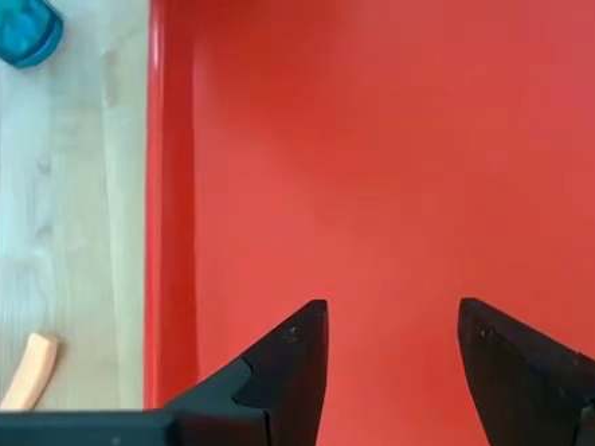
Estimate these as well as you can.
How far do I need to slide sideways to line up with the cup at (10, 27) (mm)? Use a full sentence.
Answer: The TCP must translate sideways to align with the cup at (10, 27), by 281 millimetres left.
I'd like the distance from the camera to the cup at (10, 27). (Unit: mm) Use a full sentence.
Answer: The cup at (10, 27) appears at a camera distance of 330 millimetres.
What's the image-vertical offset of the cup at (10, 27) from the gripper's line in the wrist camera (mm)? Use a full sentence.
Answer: To bring the jaws onto the cup at (10, 27) vertically in the wrist view, the gripper should travel 100 millimetres up.
